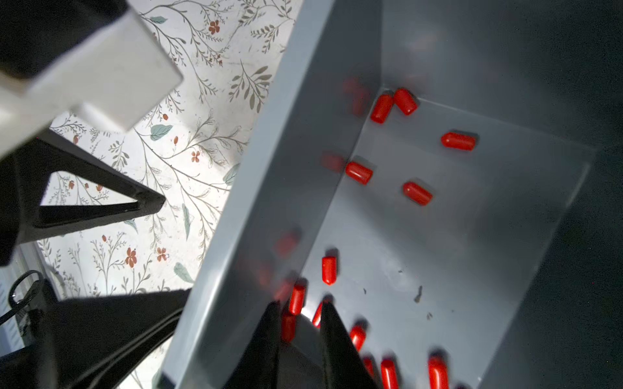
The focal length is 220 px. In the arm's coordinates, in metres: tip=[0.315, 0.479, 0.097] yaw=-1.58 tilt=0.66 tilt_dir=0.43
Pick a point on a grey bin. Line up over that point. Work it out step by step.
Grey bin: pixel (511, 70)
Going straight down, the gripper lands at: (333, 277)
Error right in the image ≈ 0.098 m
Error up in the image ≈ 0.108 m
Image right, in the arm's axes = (cos(yaw), sin(yaw)) = (cos(-1.58), sin(-1.58)) = (-0.009, -1.000)
Image up, in the arm's axes = (-sin(yaw), cos(yaw)) = (1.000, -0.009)
Move = error right × image right + error up × image up = 0.098 × (-0.009, -1.000) + 0.108 × (1.000, -0.009) = (0.107, -0.099) m
Target = tip + move = (0.315, 0.479) + (0.107, -0.099) = (0.422, 0.380) m
Distance to move = √(0.107² + (-0.099)²) = 0.146 m
Lined up before moving (within 0.02 m)? 0.146 ≥ 0.02, so no
